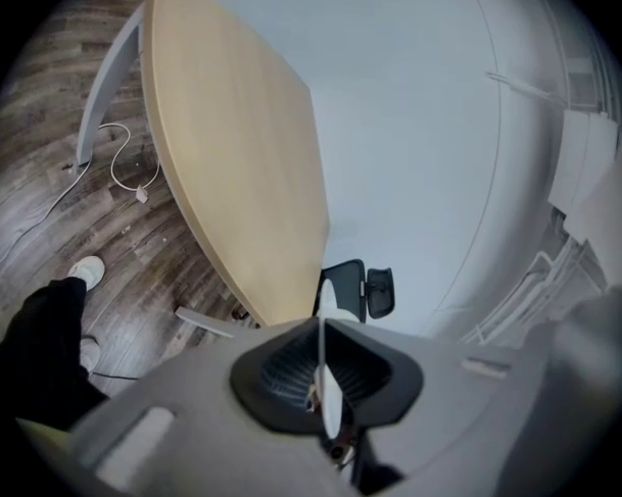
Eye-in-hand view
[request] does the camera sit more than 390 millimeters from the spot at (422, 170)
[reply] yes
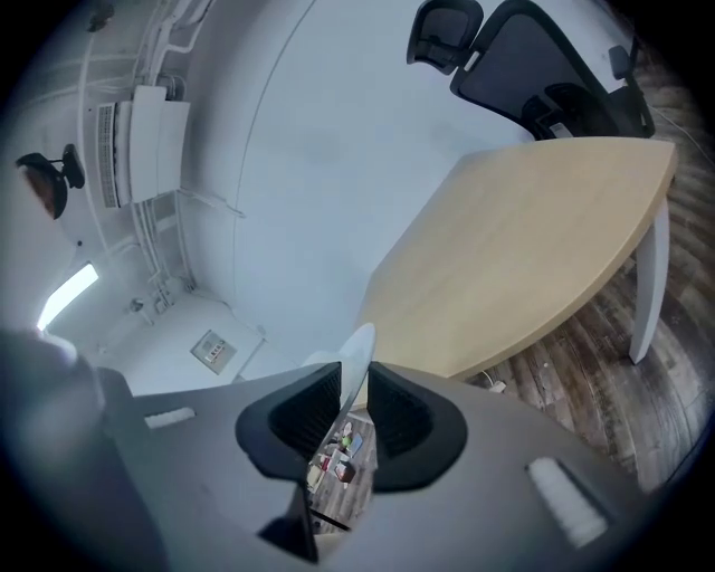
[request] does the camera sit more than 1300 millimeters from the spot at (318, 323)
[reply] yes
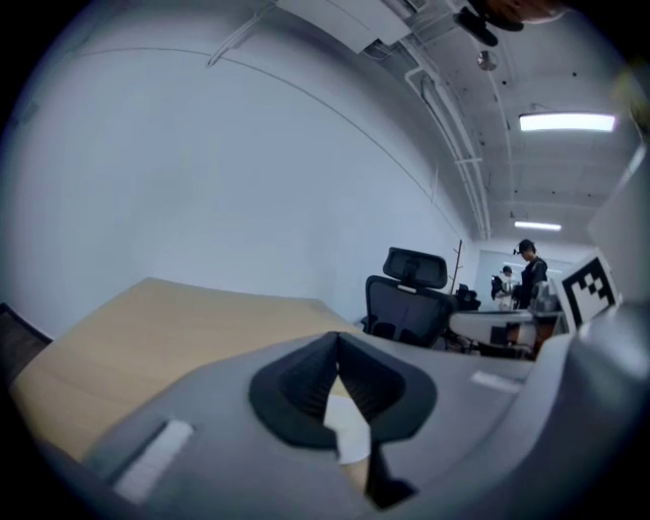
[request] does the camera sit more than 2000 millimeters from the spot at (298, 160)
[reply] no
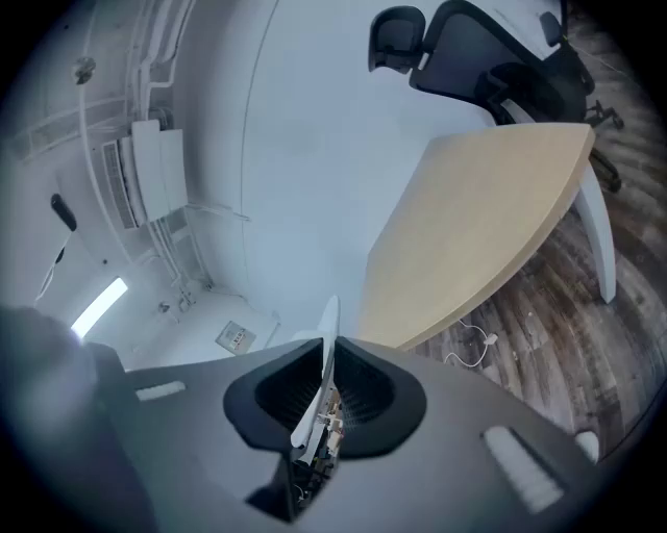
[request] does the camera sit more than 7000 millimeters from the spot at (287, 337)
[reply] no
